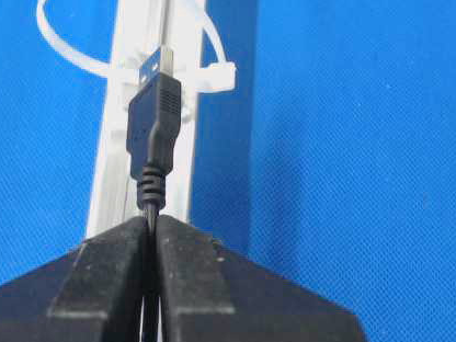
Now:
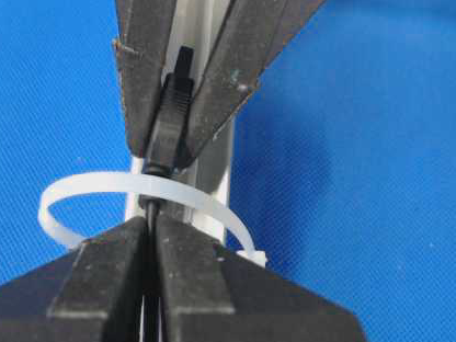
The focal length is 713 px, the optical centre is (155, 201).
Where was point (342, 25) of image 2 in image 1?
out of view
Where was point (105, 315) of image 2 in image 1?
on the gripper
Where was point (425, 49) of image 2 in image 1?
out of view
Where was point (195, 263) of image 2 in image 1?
on the gripper
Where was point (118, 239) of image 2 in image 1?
on the gripper
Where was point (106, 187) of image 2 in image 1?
out of view
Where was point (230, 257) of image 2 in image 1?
on the gripper
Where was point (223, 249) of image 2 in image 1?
on the gripper
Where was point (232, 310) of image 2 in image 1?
on the gripper
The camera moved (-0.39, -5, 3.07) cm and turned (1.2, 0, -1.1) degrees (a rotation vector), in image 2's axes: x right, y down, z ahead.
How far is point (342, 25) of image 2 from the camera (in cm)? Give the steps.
In image 1: out of view, so can't triangulate
Depth ≈ 26.9 cm
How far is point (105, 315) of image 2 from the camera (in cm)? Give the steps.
In image 1: it moves with the camera, so can't triangulate
Depth ≈ 10.0 cm
